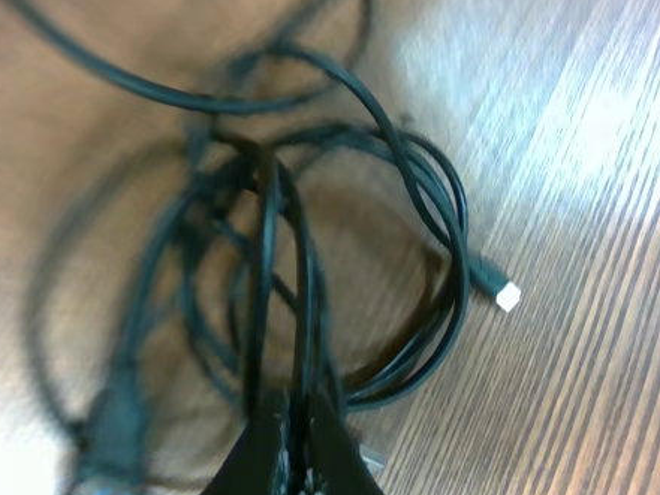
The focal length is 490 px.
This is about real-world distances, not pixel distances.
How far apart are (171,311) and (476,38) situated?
0.16 metres

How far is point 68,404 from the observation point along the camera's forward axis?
13.7 cm

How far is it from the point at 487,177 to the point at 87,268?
14.5 cm

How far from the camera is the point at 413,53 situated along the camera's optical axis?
18.6 centimetres

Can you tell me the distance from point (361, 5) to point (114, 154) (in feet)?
0.35

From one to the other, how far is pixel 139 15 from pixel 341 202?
0.301 ft

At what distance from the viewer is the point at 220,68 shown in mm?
162

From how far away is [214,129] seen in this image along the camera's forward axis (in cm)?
15.9

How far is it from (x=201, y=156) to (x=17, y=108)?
57mm

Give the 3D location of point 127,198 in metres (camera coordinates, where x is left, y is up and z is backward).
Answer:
(0.063, 0.015, -0.148)

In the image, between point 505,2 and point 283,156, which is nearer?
point 283,156

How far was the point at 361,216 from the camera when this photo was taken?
0.562ft

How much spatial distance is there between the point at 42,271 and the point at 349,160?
0.10m

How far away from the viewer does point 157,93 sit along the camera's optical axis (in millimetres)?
154

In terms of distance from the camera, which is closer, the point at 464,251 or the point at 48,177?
the point at 48,177

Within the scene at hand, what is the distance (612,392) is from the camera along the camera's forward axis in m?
0.20

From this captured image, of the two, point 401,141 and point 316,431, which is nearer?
point 316,431

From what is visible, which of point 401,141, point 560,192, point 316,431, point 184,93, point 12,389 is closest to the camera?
point 316,431

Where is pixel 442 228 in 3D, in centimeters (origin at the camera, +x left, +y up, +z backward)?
(-4.1, 0.7, -17.9)

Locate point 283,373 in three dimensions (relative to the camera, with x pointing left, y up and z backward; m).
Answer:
(0.015, -0.040, -0.155)

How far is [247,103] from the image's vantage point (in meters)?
0.16

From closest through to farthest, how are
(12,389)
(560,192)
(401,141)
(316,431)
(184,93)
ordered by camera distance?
(316,431) < (12,389) < (184,93) < (401,141) < (560,192)

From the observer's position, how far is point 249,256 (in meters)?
0.16
